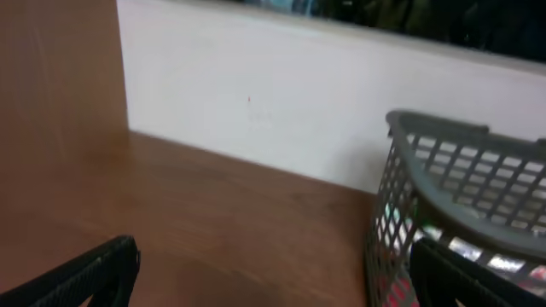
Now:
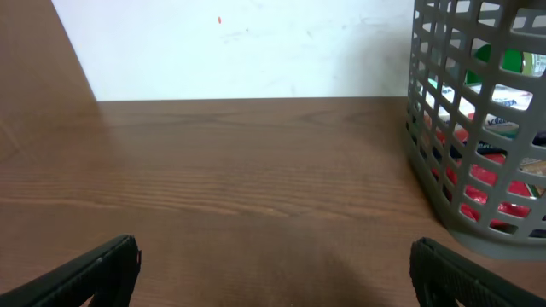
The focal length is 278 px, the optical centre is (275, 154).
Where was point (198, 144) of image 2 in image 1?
[209, 200]
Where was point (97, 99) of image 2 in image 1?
[130, 127]
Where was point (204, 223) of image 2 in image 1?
[206, 275]
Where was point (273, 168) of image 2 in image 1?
[263, 239]
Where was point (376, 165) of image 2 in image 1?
[339, 255]
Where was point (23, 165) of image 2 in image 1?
[67, 184]
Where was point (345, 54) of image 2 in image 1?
[339, 152]
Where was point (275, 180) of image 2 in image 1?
[263, 250]
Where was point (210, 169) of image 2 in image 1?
[216, 227]
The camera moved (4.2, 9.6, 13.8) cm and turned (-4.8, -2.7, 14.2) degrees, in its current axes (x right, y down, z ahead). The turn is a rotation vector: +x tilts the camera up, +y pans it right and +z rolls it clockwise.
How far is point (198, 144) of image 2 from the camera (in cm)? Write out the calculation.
Same point in image 1: (209, 200)
Lens distortion: small
Corrected for the turn = (209, 200) rotated by (4.8, 2.7, -14.2) degrees = (233, 189)
Shift in y = 189 - 144 = 45 px
Pixels from centre = 189 - 154 = 35 px
Depth = (focal length · move down - pixels from centre · move ahead) / shift = (278 · 9.6 - 35 · 13.8) / 45 = (2668.8 - 483) / 45 = 2185.8 / 45 = 48.6 cm
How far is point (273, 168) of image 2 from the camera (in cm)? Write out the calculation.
Same point in image 1: (263, 239)
Lens distortion: small
Corrected for the turn = (263, 239) rotated by (4.8, 2.7, -14.2) degrees = (294, 213)
Shift in y = 213 - 168 = 45 px
Pixels from centre = 213 - 154 = 59 px
Depth = (focal length · move down - pixels from centre · move ahead) / shift = (278 · 9.6 - 59 · 13.8) / 45 = (2668.8 - 814.2) / 45 = 1854.6 / 45 = 41.2 cm
